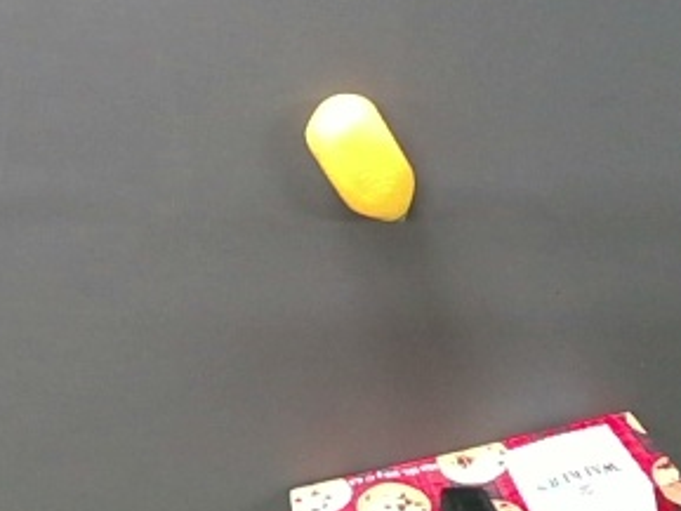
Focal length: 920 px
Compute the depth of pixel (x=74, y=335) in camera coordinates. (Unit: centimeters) 59.2
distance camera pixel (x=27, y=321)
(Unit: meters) 0.586
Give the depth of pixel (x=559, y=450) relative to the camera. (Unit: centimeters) 62.0
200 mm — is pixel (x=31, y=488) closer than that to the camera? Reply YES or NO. NO
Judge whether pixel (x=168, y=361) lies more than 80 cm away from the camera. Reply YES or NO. NO
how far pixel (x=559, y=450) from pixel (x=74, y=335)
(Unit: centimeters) 32.5
